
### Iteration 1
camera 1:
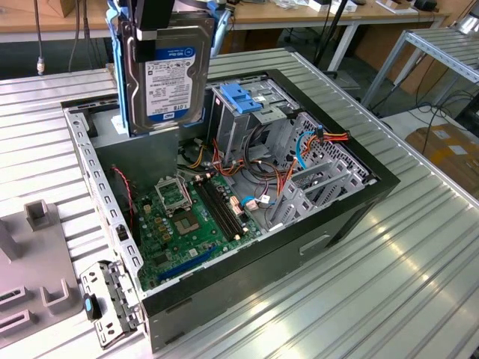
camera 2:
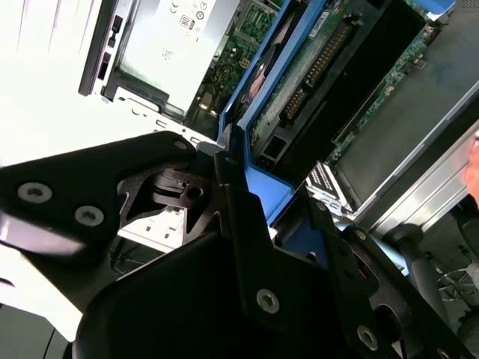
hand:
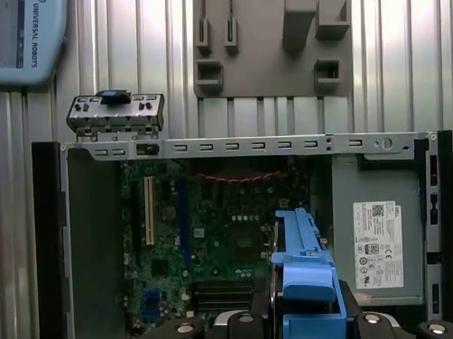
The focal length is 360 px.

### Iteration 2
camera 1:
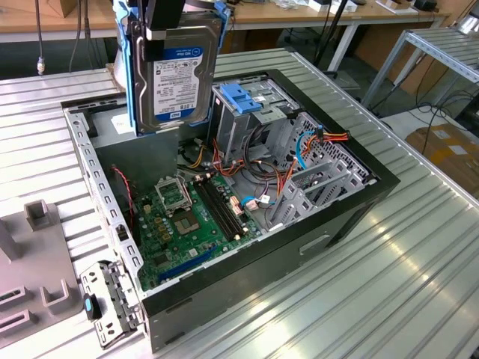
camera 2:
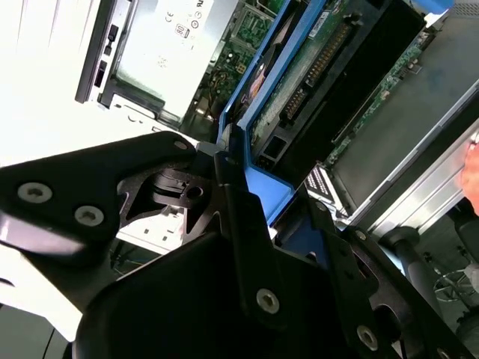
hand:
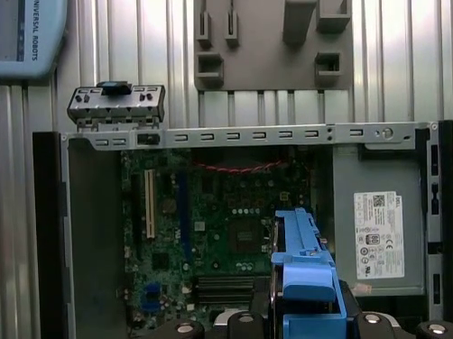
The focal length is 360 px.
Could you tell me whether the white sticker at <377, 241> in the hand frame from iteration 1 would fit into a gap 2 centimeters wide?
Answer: nope
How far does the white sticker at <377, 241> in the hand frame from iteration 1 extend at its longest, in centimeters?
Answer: about 7.7 centimeters
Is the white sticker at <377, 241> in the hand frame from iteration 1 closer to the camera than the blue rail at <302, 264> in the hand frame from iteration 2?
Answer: nope
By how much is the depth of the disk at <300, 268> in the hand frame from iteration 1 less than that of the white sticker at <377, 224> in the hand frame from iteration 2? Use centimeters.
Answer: 18.7 centimeters
